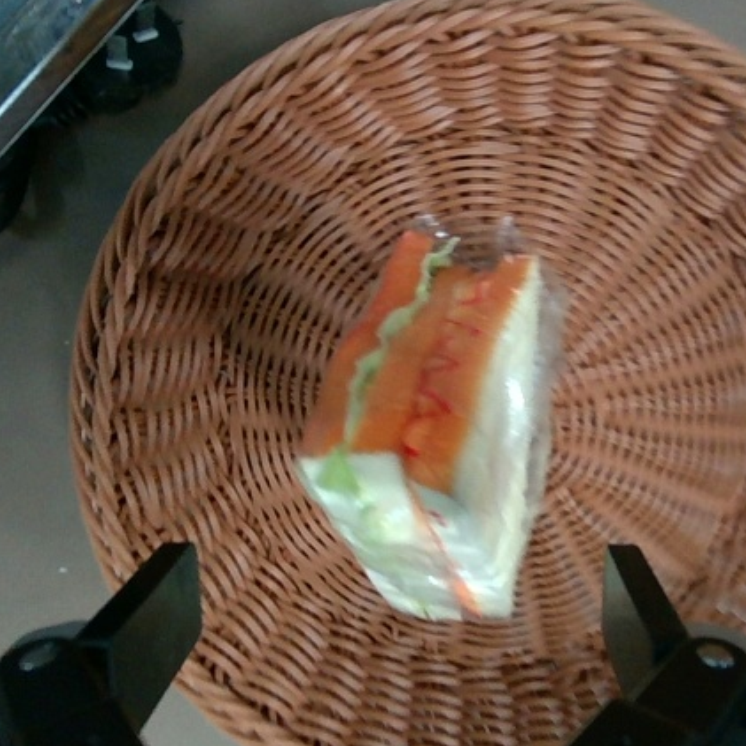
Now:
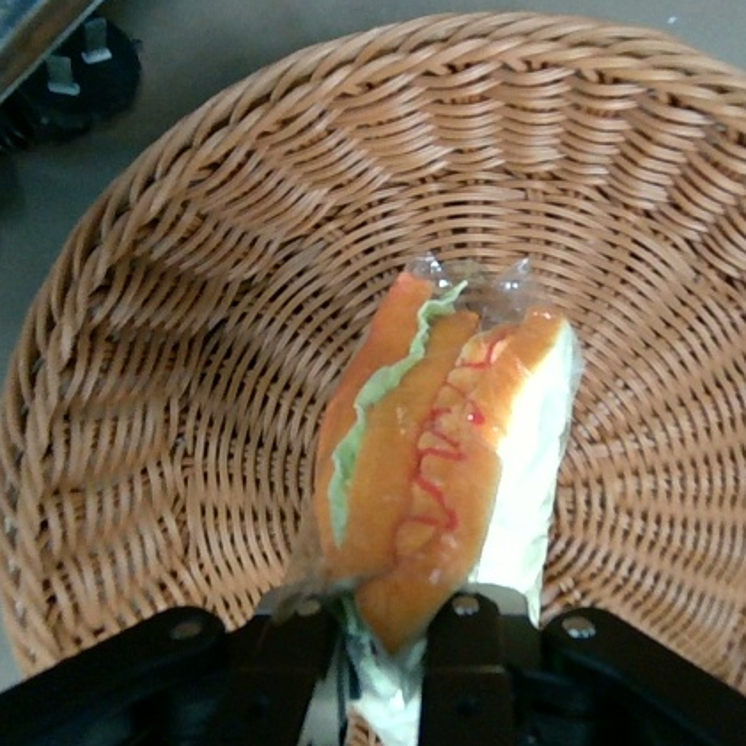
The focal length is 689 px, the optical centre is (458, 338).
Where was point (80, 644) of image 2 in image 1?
[146, 539]
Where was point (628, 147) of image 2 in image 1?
[609, 103]
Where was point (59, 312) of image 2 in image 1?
[123, 254]
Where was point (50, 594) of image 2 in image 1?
[120, 496]
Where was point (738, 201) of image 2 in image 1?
[708, 148]
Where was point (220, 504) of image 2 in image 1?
[259, 427]
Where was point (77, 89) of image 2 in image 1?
[130, 65]
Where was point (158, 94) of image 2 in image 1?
[198, 68]
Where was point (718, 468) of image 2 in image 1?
[697, 390]
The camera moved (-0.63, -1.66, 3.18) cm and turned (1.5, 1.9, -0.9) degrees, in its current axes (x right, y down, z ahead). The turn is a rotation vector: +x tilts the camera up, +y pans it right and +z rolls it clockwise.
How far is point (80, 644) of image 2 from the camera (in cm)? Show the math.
Match in image 1: (146, 539)
Lens distortion: small
Without the rotation = (146, 539) rotated by (-1.5, -1.9, 0.9) degrees = (112, 557)
Disparity in y = 557 - 644 = -87 px
Pixels from centre = 557 - 338 = 219 px
Depth = (focal length × move down - pixels from centre × move ahead) / disparity = (689 × (-1.66) - 219 × 3.18) / (-87) = (-1143.74 - 696.42) / (-87) = -1840.16 / (-87) = 21.2 cm
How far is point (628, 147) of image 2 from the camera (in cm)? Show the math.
Match in image 1: (609, 103)
Lens distortion: small
Without the rotation = (609, 103) rotated by (-1.5, -1.9, 0.9) degrees = (588, 127)
Disparity in x = 588 - 628 = -40 px
Pixels from centre = 588 - 458 = 130 px
Depth = (focal length × move right - pixels from centre × move ahead) / disparity = (689 × (-0.63) - 130 × 3.18) / (-40) = (-434.07 - 413.4) / (-40) = -847.47 / (-40) = 21.2 cm
